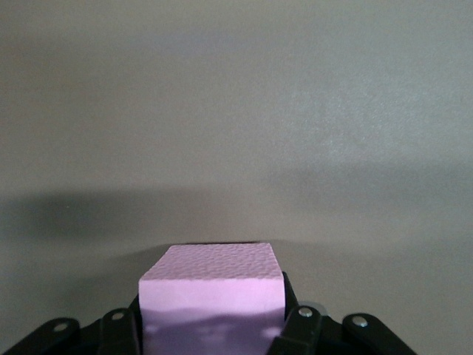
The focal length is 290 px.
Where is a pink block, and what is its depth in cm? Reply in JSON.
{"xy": [212, 299], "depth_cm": 11.8}
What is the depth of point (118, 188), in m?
0.18
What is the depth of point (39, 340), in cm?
9.6
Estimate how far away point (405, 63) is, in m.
0.17
